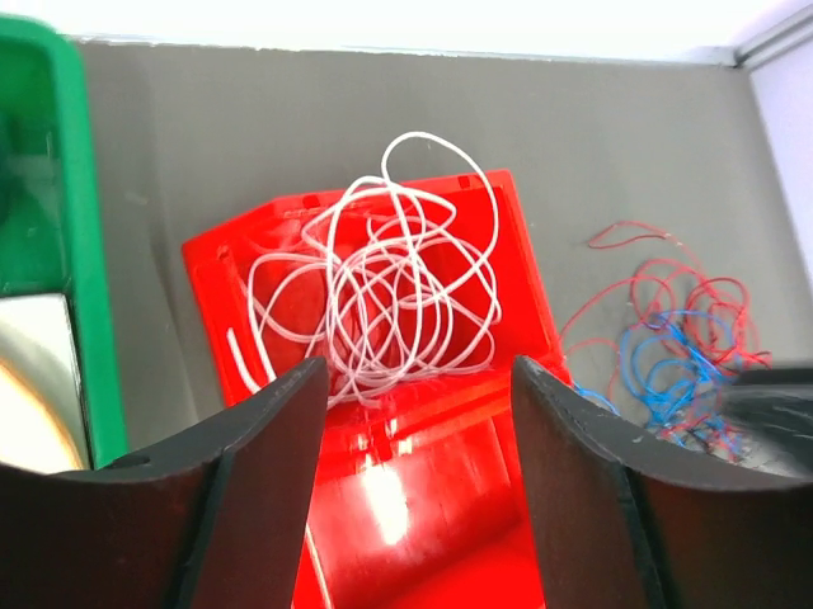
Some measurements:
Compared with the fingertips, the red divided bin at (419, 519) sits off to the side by 0.3 cm to the right.
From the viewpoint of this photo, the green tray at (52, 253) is 24.7 cm away.
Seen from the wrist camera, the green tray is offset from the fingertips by 18.4 cm to the left.
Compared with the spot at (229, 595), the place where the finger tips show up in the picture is higher.
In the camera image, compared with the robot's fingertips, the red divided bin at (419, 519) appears lower.
